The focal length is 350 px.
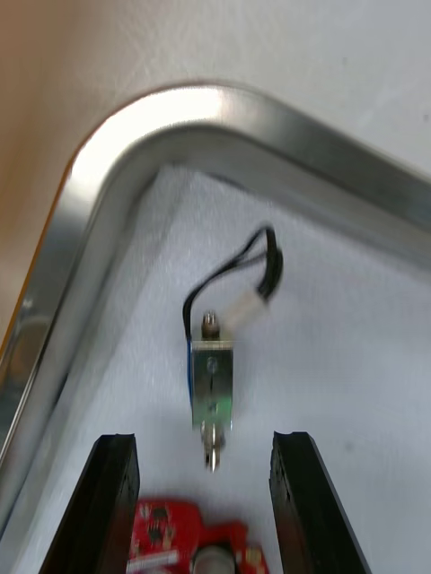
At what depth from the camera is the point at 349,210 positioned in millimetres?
98

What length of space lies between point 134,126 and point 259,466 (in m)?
0.127

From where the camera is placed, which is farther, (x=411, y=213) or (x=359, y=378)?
(x=359, y=378)

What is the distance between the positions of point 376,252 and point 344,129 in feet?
0.137

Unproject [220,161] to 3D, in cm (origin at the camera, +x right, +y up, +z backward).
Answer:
(0.4, 3.3, -10.1)

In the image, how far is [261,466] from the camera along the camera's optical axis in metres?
0.136

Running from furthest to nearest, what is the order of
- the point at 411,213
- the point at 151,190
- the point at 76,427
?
1. the point at 76,427
2. the point at 151,190
3. the point at 411,213

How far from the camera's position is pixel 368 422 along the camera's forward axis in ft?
0.433

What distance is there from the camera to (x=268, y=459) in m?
0.135

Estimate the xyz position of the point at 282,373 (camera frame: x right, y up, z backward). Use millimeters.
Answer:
(27, -35, -128)

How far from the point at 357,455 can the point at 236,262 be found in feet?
0.293

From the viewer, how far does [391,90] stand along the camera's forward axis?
112 mm

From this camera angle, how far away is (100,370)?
12.8 cm

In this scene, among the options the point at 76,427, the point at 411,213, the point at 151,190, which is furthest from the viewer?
the point at 76,427

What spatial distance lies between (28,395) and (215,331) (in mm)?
61

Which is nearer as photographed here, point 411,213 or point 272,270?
point 411,213

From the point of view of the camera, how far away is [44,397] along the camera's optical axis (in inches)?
4.39

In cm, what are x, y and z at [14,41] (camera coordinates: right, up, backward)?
(-6.1, 7.5, -11.0)

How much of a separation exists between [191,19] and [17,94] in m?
0.061

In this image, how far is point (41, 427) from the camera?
0.121 meters

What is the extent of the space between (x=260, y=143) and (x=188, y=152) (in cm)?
2.2

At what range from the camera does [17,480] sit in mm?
124

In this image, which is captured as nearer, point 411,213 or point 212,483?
point 411,213
